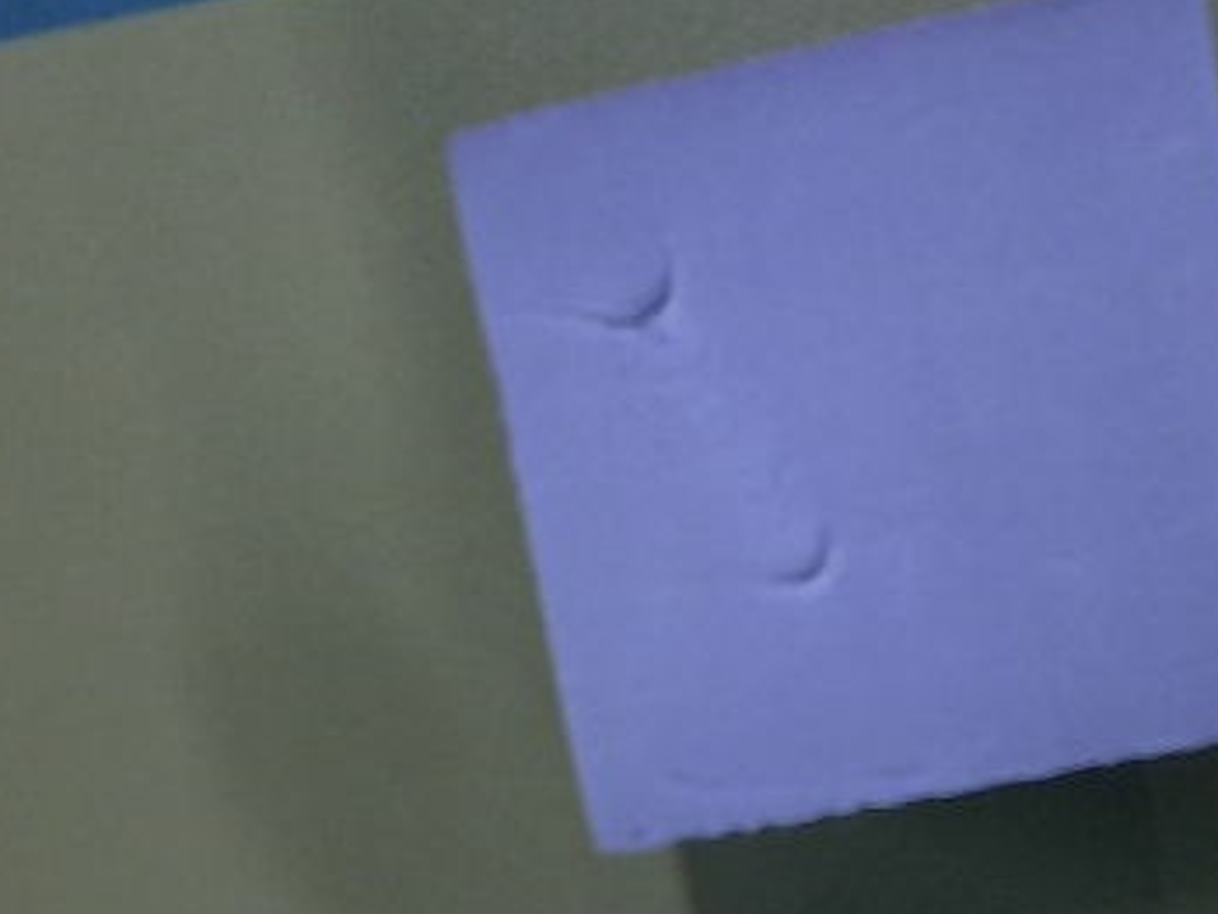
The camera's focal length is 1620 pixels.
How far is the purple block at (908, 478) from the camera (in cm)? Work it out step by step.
Real size ~ 5.9 cm
Endpoints: (820, 47), (972, 788)
Apparent size = sqrt((972 - 820)**2 + (788 - 47)**2) = 756 px
Distance from the camera = focal length * real size / apparent size = 1620 * 5.9 / 756 = 12.6 cm
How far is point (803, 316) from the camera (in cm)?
12.8
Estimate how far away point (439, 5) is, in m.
0.19
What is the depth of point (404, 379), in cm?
19.3
